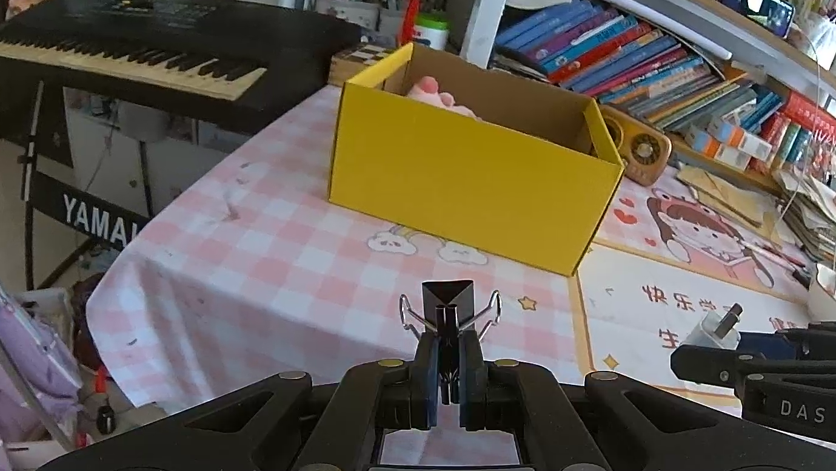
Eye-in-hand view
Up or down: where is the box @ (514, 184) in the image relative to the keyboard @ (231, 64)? down
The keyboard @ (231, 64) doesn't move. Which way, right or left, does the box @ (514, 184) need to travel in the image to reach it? left
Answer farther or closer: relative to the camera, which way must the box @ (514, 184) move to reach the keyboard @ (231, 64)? farther
